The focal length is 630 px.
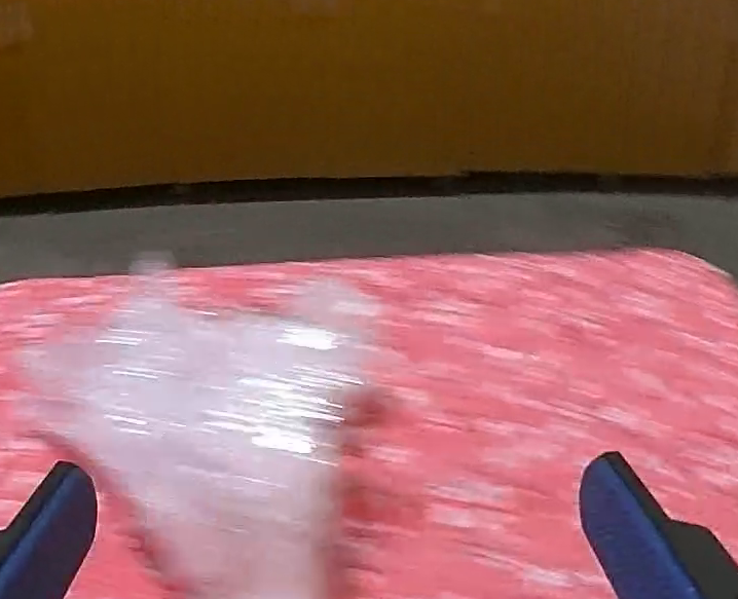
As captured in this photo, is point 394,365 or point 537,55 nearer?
point 394,365

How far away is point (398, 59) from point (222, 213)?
0.581m

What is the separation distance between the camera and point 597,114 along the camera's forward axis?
156.2 centimetres

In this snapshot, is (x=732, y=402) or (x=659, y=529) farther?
(x=732, y=402)

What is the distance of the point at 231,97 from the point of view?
144.9cm

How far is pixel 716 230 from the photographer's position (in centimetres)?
155.6

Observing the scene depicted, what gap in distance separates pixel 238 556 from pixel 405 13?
1416 mm

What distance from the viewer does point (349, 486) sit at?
10.54 inches

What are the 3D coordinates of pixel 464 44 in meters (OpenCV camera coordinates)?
(0.233, -0.613, 1.430)

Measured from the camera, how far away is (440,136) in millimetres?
1564

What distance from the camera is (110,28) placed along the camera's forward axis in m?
1.310

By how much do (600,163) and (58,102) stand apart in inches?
56.81

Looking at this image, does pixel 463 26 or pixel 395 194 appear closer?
pixel 463 26

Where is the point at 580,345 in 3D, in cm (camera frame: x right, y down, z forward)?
(12.3, 2.7, 35.3)

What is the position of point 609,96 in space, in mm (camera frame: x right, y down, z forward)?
(638, -534, 1531)

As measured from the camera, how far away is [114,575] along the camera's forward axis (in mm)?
221

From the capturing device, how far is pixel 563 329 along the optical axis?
36.5 cm

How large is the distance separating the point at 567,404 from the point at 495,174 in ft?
4.713

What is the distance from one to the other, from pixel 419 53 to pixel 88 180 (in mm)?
902

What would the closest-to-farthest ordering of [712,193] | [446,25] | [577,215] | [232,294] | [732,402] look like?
[732,402], [232,294], [446,25], [577,215], [712,193]

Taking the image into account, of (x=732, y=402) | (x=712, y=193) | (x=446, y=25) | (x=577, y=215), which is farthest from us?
(x=712, y=193)

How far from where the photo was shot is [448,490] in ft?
0.877

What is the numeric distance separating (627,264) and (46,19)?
56.07 inches
